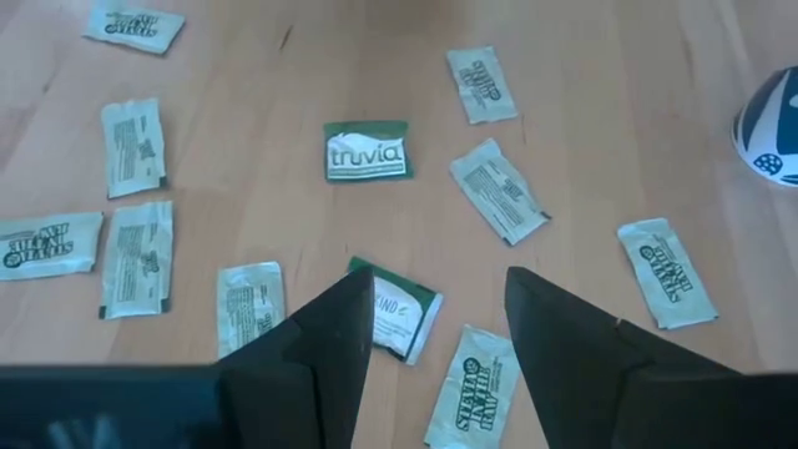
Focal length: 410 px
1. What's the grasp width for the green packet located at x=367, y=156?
5 cm
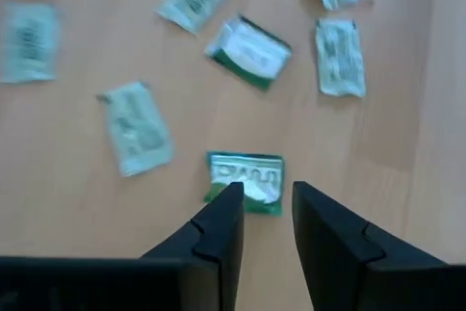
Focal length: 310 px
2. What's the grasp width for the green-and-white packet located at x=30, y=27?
4 cm
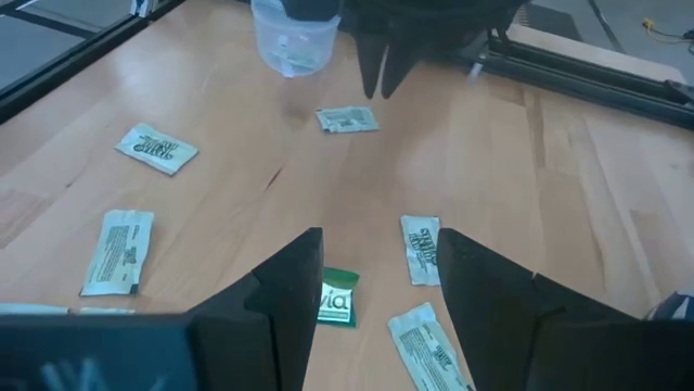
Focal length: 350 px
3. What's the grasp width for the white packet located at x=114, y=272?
3 cm
